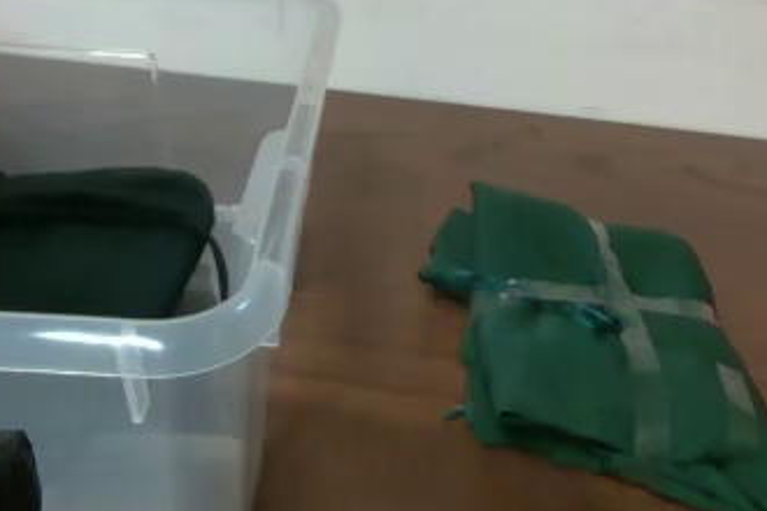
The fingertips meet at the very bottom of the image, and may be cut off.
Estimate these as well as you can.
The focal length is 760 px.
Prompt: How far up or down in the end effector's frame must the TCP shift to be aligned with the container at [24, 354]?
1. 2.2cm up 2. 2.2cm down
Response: 2

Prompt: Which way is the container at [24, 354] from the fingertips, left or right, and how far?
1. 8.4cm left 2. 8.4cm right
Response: 1

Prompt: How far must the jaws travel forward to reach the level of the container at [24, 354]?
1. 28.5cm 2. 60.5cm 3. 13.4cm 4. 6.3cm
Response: 4

